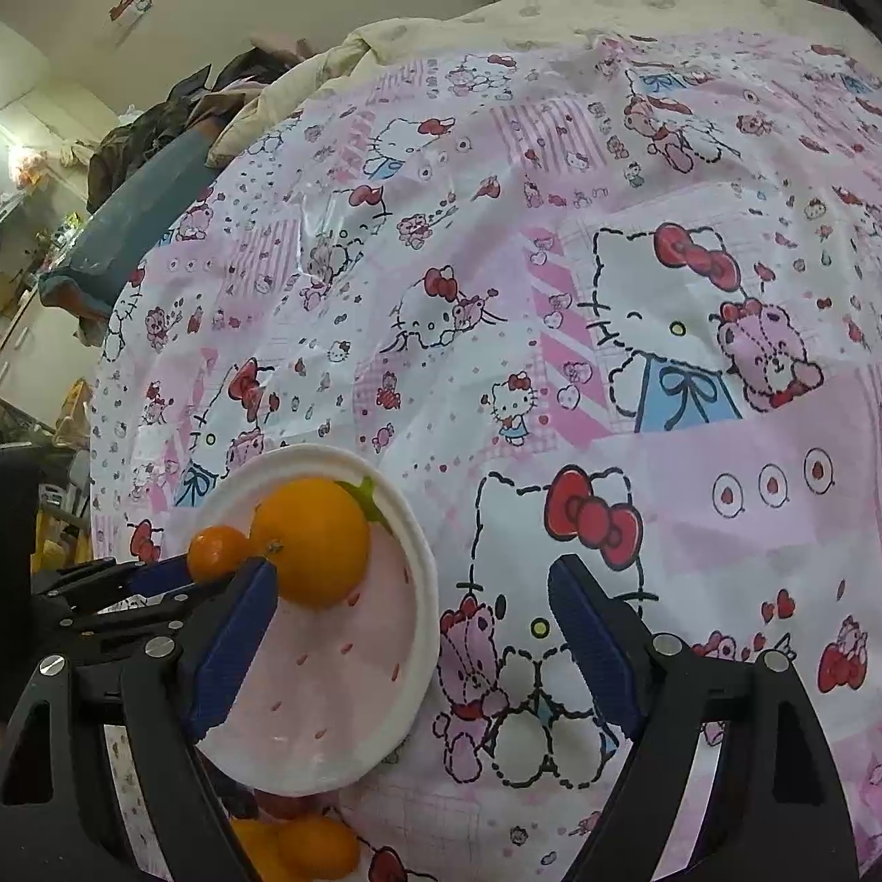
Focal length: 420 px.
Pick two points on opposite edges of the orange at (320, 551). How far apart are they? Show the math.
True size ≈ 6.2 cm
Edges: (278, 489), (348, 593)
Size in the image = √((348 − 278)² + (593 − 489)²) = 125 px
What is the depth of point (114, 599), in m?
0.18
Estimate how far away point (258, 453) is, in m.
0.28
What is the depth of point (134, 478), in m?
0.32
